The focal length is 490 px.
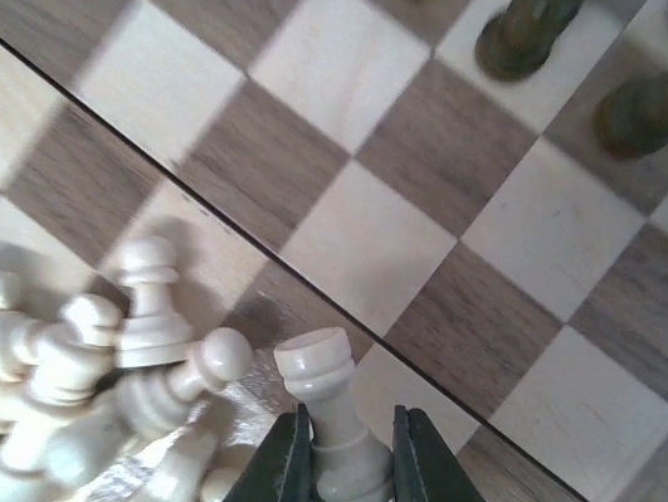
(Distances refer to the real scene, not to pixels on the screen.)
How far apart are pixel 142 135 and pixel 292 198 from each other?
38 millimetres

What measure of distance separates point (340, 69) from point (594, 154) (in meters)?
0.060

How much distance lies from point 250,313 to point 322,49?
0.062 meters

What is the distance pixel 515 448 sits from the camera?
0.110m

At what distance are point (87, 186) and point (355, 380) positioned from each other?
7.7 cm

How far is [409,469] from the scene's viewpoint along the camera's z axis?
0.217 ft

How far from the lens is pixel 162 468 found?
3.90 inches

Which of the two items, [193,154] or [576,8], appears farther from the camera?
[193,154]

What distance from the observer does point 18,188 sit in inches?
4.56

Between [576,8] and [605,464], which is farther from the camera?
[605,464]

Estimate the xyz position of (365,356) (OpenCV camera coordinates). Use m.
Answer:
(0.007, 0.024, 0.111)

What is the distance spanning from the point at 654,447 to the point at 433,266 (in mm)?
65

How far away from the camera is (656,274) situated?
10.9 centimetres

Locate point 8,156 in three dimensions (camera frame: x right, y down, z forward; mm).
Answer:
(-77, -22, 116)

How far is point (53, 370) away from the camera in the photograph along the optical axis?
101 mm

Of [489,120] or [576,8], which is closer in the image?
[576,8]

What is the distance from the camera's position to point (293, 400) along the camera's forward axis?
0.367ft

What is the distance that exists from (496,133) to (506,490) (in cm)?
8.1

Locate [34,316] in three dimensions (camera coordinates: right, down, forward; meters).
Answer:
(-0.071, 0.016, 0.116)

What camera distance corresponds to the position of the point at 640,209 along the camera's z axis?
0.358ft

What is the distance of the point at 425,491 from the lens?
0.060 meters
